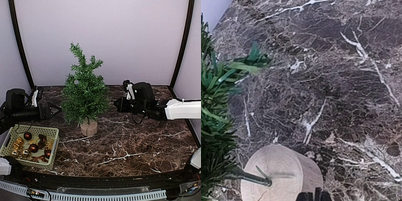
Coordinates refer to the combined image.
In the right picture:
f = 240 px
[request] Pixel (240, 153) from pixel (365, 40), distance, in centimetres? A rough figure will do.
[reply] My estimate is 27 centimetres.
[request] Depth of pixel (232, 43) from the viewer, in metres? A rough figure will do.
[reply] That's 0.56 metres.
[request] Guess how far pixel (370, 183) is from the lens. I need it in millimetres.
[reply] Its depth is about 256 millimetres.
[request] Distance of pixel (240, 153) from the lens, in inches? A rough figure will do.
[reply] Its depth is about 15 inches.
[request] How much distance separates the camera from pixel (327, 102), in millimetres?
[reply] Approximately 339 millimetres.
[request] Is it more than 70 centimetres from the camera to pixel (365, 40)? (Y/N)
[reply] N
